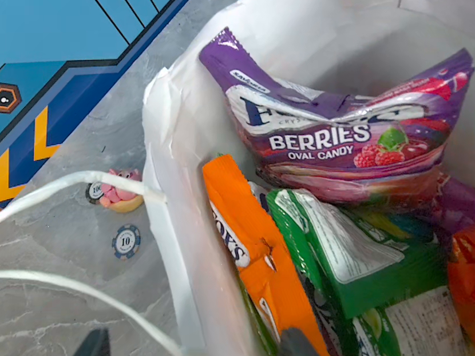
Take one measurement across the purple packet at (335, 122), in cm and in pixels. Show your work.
True size: about 10.6 cm
Endpoints: (232, 114), (451, 131)
Size in pixels = sqrt((451 - 232)^2 + (131 - 114)^2) = 220 px
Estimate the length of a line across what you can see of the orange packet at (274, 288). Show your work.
True size: about 2.7 cm
Endpoints: (249, 300), (298, 278)
Size in pixels = sqrt((298 - 249)^2 + (300 - 278)^2) = 54 px
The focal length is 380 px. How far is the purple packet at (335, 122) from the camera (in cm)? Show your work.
Distance from the camera = focal length * true size / size in pixels = 380 * 10.6 / 220 = 18.3 cm
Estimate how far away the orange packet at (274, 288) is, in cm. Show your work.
Distance from the camera = focal length * true size / size in pixels = 380 * 2.7 / 54 = 19.0 cm
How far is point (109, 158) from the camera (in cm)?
56.1
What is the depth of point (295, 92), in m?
0.20
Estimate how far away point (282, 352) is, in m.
0.10
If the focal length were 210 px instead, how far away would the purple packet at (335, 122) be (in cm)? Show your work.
Distance from the camera = focal length * true size / size in pixels = 210 * 10.6 / 220 = 10.1 cm
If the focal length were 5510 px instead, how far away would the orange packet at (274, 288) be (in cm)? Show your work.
Distance from the camera = focal length * true size / size in pixels = 5510 * 2.7 / 54 = 275.5 cm
